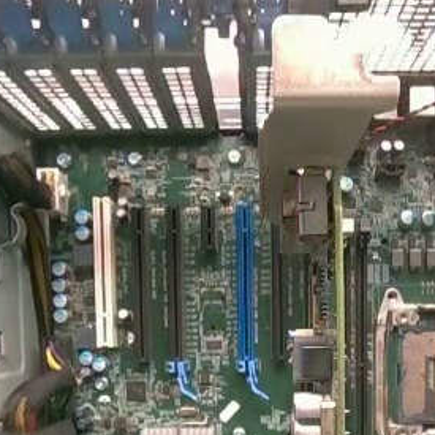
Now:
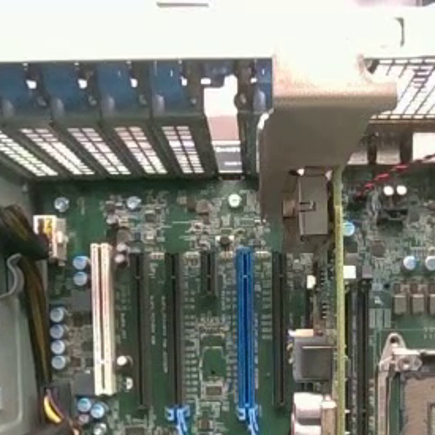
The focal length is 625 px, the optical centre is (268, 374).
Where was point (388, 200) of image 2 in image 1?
[386, 155]
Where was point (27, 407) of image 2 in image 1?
[29, 359]
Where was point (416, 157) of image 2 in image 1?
[413, 108]
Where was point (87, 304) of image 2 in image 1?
[89, 258]
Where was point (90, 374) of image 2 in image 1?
[92, 328]
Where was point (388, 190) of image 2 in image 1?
[386, 145]
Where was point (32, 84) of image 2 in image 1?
[36, 23]
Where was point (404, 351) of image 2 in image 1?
[401, 306]
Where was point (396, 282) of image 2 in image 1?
[393, 237]
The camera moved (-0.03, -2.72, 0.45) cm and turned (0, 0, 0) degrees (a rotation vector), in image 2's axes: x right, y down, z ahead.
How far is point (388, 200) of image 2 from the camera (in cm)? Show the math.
Same point in image 1: (386, 155)
Lens distortion: small
Corrected for the turn = (386, 155) rotated by (0, 0, 0) degrees = (386, 155)
Disparity in y = 155 − 200 = -45 px
Pixels from centre = 155 − 374 = -219 px
Depth = (focal length × move down − pixels from centre × move ahead) / disparity = (625 × (-2.72) − (-219) × 0.45) / (-45) = (-1700 − (-98.55)) / (-45) = -1601.45 / (-45) = 35.6 cm
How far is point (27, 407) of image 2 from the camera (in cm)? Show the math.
Same point in image 1: (29, 359)
Lens distortion: small
Corrected for the turn = (29, 359) rotated by (0, 0, 0) degrees = (29, 359)
Disparity in y = 359 − 407 = -48 px
Pixels from centre = 359 − 374 = -15 px
Depth = (focal length × move down − pixels from centre × move ahead) / disparity = (625 × (-2.72) − (-15) × 0.45) / (-48) = (-1700 − (-6.75)) / (-48) = -1693.25 / (-48) = 35.3 cm
